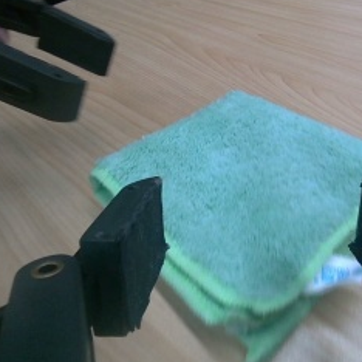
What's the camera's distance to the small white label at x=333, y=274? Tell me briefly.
Maybe 0.128 m.
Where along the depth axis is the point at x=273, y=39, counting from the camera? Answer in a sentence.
It's roughly 0.321 m from the lens.
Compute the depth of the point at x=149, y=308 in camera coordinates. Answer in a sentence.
I'd estimate 0.157 m.
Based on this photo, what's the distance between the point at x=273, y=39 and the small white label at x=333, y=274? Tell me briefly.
Close to 0.265 m.
